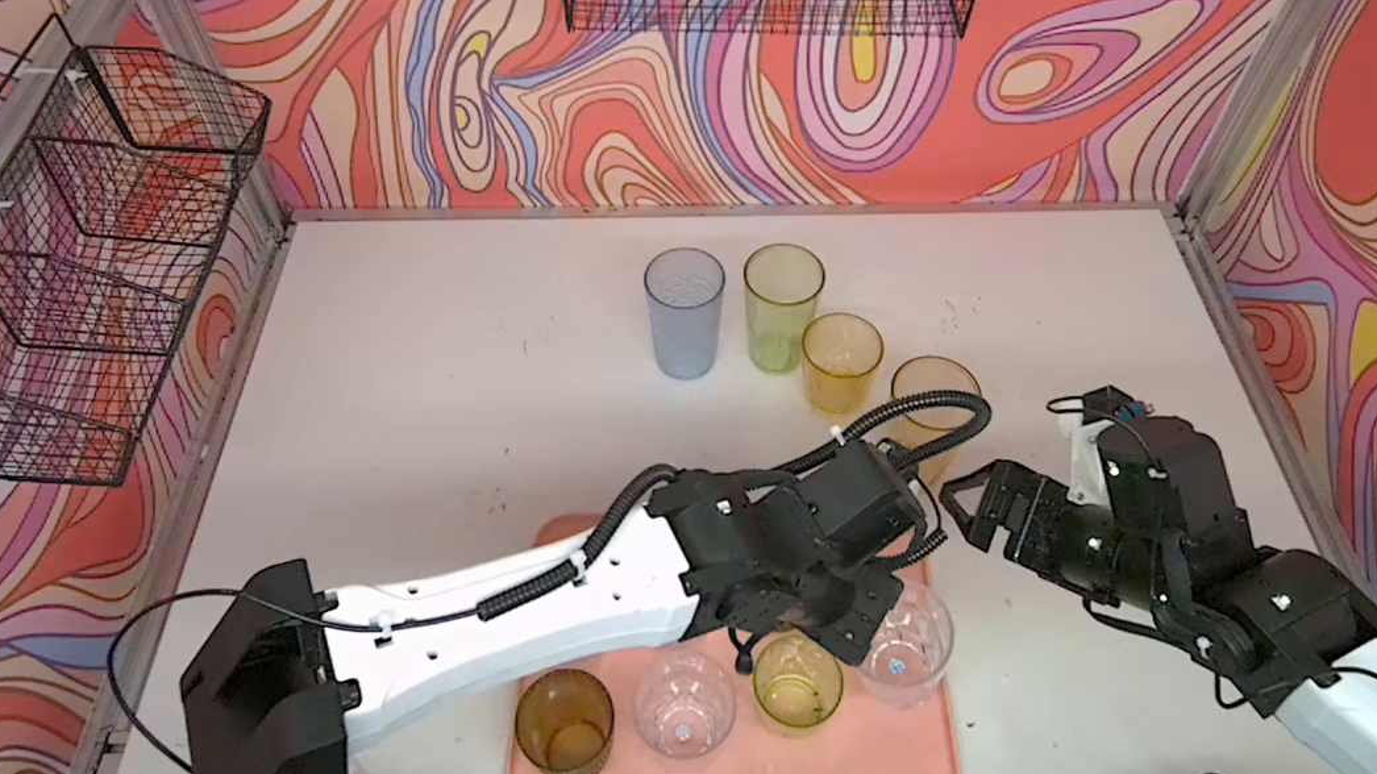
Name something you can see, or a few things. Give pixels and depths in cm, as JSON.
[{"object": "tall pale blue cup", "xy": [683, 284], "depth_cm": 104.3}]
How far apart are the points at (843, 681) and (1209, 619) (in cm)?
32.1
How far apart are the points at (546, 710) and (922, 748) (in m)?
0.322
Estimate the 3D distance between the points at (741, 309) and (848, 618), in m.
0.417
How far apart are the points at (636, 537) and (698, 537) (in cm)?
3.5
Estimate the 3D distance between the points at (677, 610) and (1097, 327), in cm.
79.2
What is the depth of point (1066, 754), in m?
0.827
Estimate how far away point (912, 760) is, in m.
0.817
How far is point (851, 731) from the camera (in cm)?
83.3
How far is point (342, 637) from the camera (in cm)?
43.6
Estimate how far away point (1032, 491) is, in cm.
68.2
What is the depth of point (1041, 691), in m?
0.851
